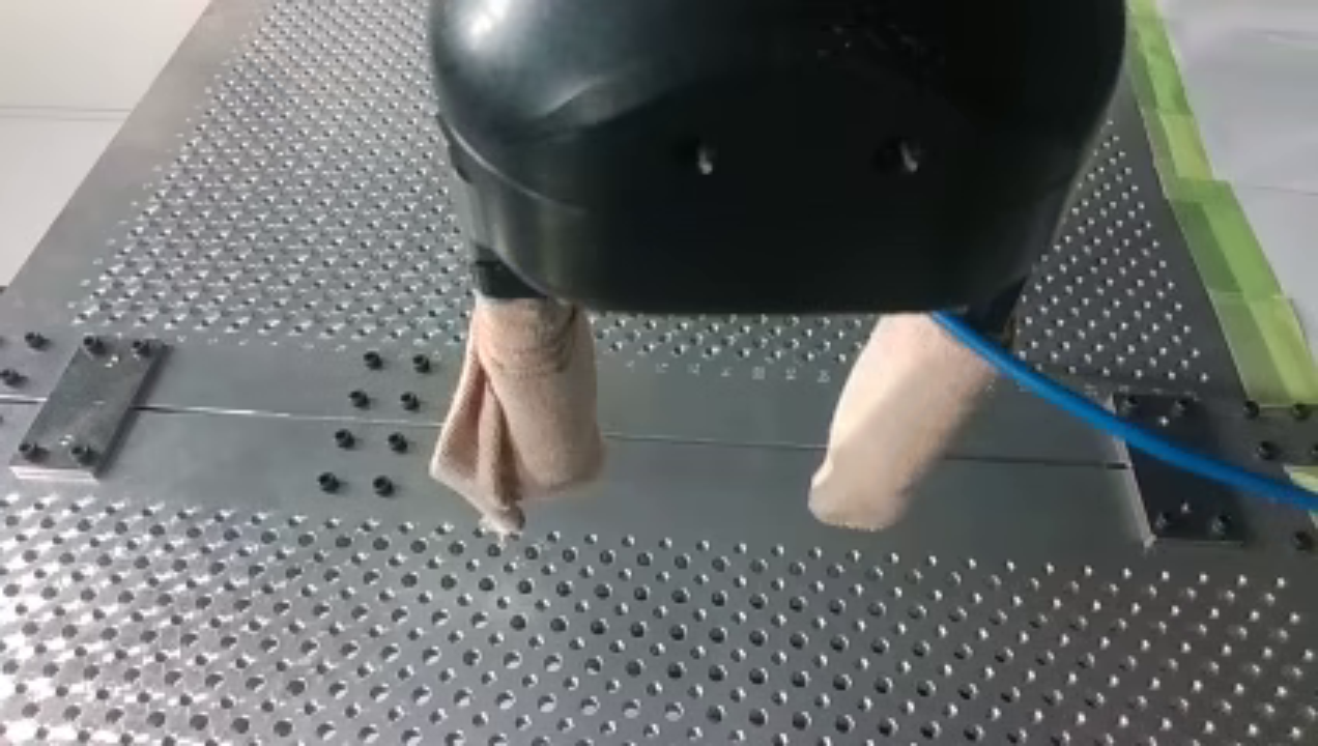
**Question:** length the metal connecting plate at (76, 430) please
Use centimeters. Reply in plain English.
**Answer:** Best guess, 10cm.

